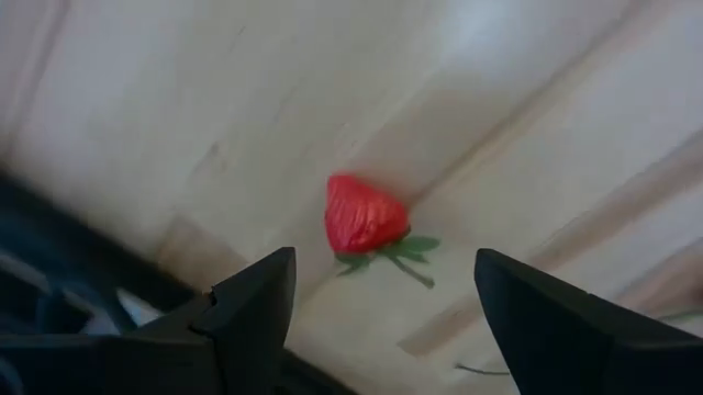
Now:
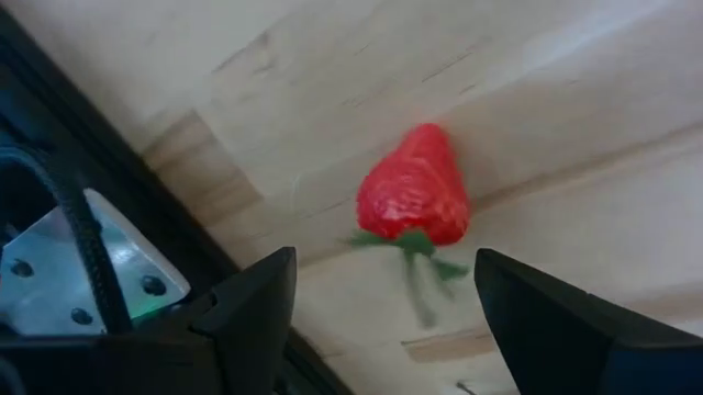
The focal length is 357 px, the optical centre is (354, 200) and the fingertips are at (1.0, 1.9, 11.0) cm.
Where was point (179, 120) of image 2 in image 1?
[170, 223]
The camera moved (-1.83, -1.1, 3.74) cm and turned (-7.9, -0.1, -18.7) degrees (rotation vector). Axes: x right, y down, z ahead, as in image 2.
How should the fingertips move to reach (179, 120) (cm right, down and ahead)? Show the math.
In image 1: (170, 223)
Lens distortion: small
With the camera's turn undone = (170, 223) rotated by (7.9, 0.1, 18.7) degrees = (179, 114)
Parallax in y = 114 − 120 = -6 px, too small to triangulate
Depth by eye ≈ 12.2 cm
Right of the camera = (x − centre x) × depth / focal length = (179 − 354) × 12.2 / 357 = -6.0 cm
Down from the camera = (y − centre y) × depth / focal length = (120 − 200) × 12.2 / 357 = -2.7 cm
From the fingertips = (right, down, depth) − fingertips = (-6.0, -2.7, 12.2) − (1.0, 1.9, 11.0) = (-7.0, -4.6, 1.2) cm
Between the fingers? no
